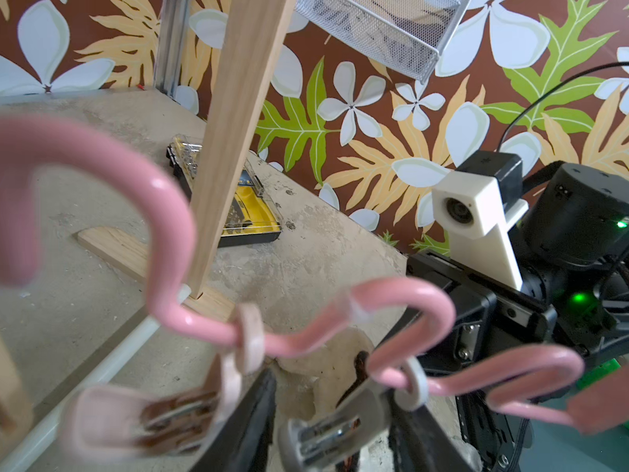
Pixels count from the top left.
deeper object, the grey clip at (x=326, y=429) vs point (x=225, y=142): point (x=225, y=142)
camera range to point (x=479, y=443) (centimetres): 33.2
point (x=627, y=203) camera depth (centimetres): 15.0
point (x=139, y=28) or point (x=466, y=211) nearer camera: point (x=466, y=211)
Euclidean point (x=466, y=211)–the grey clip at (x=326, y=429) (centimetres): 12.9
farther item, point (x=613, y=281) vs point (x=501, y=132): point (x=501, y=132)
